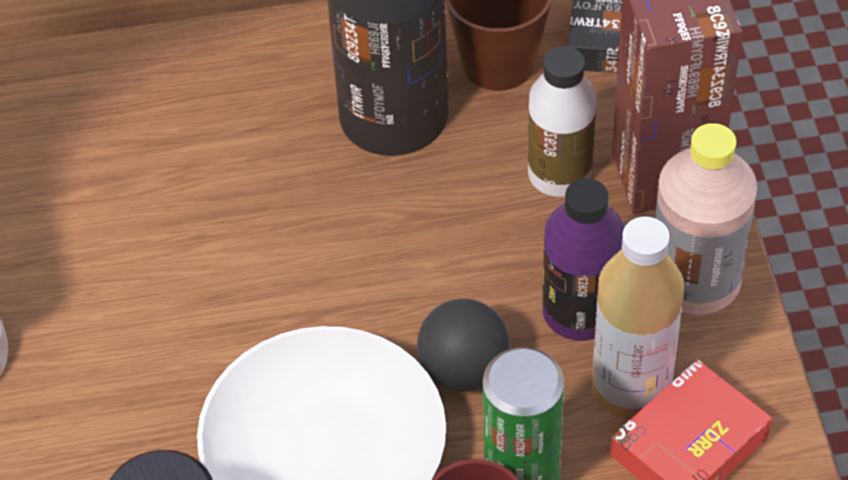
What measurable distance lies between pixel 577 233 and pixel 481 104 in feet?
0.832

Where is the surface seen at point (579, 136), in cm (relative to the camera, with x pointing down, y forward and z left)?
(-7.8, 154.5, -11.6)

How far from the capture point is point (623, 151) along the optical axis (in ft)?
5.177

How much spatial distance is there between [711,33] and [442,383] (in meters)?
0.311

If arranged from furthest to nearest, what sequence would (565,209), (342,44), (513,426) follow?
(342,44) → (565,209) → (513,426)

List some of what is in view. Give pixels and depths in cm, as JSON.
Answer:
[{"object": "box", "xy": [691, 430], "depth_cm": 144.1}, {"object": "cup", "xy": [498, 48], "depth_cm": 160.9}]

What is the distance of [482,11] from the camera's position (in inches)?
65.93

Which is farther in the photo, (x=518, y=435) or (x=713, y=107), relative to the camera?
(x=713, y=107)

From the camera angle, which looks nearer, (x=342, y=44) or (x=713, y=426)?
(x=713, y=426)

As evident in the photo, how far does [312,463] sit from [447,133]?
1.039ft

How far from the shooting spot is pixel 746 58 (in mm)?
2484

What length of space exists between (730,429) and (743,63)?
110.7 centimetres

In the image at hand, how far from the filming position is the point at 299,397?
149.1 centimetres

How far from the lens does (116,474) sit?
134.1 cm

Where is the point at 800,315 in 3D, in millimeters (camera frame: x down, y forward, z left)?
(83, 2264, -413)

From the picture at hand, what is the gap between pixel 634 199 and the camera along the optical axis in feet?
5.158

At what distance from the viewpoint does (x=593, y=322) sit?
4.932ft

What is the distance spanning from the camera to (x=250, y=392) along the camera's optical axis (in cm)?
148.0
